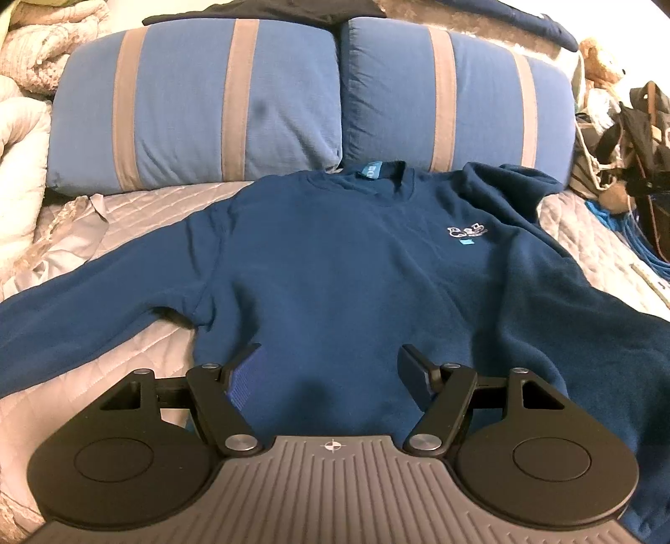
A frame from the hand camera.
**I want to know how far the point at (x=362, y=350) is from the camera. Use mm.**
227

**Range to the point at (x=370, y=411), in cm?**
18.0

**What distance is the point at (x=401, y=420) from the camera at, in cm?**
17.3

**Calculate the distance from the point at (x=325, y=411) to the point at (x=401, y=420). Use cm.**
4.7

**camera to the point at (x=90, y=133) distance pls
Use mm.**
364

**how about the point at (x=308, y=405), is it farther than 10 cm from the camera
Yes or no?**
Yes.

